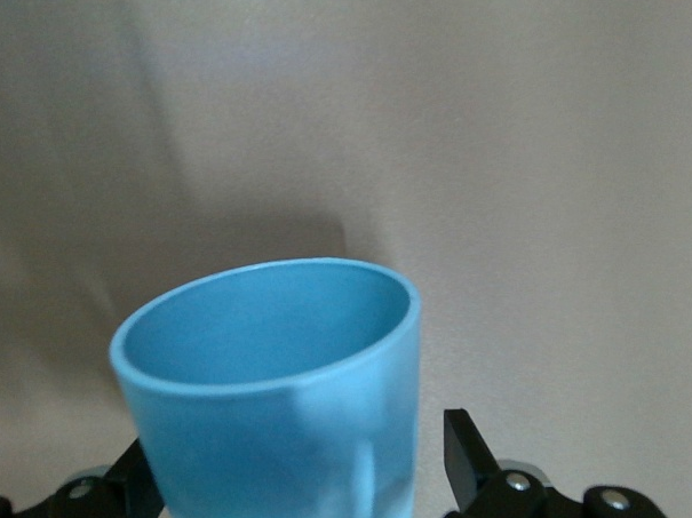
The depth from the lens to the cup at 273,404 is 9.2 centimeters.
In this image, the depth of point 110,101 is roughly 13.4 centimeters.
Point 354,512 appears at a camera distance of 11.3 centimeters.
